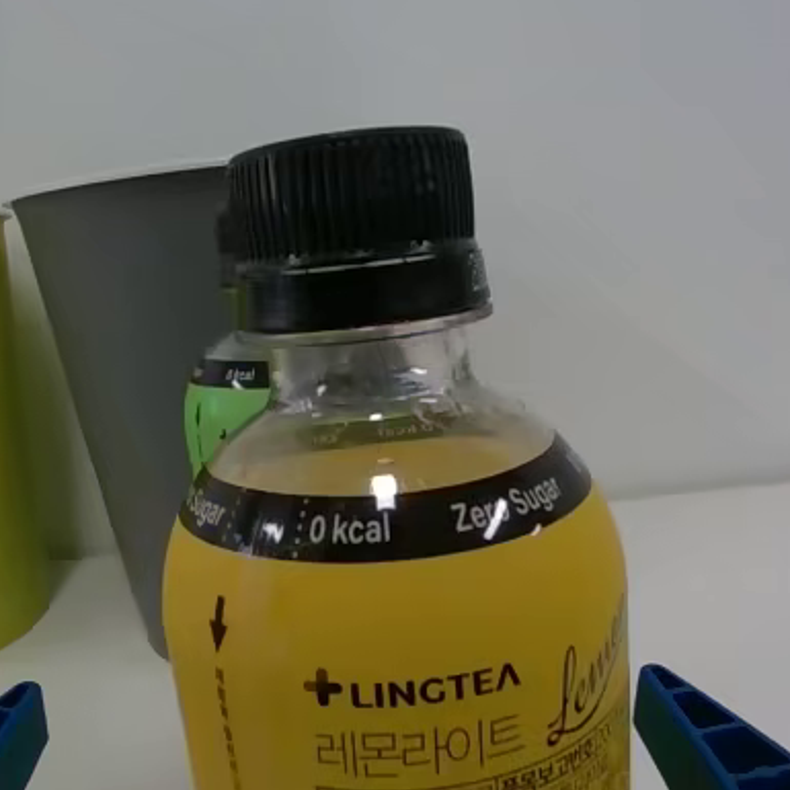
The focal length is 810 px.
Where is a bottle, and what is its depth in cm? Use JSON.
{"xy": [401, 655], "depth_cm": 8.3}
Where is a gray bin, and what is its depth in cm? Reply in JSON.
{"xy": [130, 290], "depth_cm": 32.0}
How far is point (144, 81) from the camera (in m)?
0.460
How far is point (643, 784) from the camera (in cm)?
28.4
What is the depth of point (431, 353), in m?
0.093
